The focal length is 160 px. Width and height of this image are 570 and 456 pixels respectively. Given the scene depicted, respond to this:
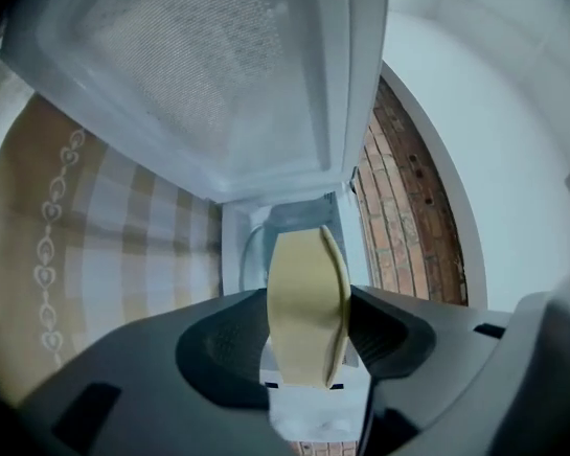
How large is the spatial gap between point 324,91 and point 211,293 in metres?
0.321

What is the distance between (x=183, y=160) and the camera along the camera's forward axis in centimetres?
16.1

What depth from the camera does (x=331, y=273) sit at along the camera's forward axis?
83 mm

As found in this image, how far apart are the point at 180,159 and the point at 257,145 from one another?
0.092 metres

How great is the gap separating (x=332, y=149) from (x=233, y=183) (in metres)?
0.144

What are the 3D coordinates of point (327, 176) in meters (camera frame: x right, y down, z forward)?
(0.060, -0.073, 0.210)

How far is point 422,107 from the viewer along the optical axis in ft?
1.276

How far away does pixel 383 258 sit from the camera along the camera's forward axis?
1.586 ft

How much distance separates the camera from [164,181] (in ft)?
0.620

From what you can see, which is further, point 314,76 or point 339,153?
point 339,153

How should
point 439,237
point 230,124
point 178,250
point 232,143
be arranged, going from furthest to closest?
point 439,237 > point 178,250 > point 232,143 > point 230,124

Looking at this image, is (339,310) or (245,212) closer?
(339,310)

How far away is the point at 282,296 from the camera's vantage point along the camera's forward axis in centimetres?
8.4

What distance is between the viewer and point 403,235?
0.477m

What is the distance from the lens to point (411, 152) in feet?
1.689

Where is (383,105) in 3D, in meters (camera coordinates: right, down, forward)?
(0.503, -0.641, 0.589)

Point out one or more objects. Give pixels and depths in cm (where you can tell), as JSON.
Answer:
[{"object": "tablecloth", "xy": [91, 242]}, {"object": "open door", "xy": [207, 63]}, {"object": "container", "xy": [305, 304], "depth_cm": 8.1}]

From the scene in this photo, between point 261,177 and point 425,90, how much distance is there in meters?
0.868
